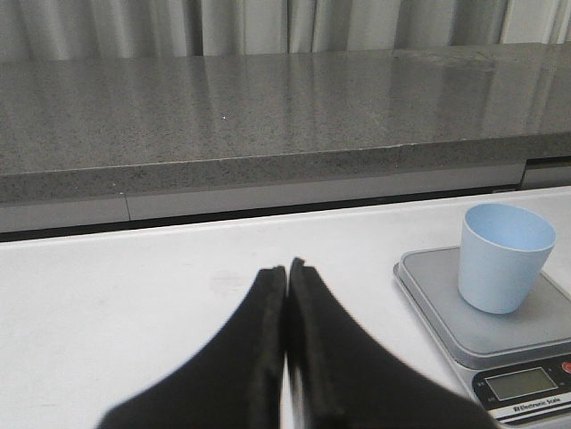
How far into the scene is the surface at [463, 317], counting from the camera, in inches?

15.9 inches

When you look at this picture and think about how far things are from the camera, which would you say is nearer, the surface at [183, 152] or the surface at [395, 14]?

the surface at [183, 152]

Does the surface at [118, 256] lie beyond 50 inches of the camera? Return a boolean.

false

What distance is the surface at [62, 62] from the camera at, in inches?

41.1 inches

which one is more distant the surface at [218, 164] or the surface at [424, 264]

the surface at [218, 164]

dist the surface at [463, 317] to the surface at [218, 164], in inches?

13.3 inches

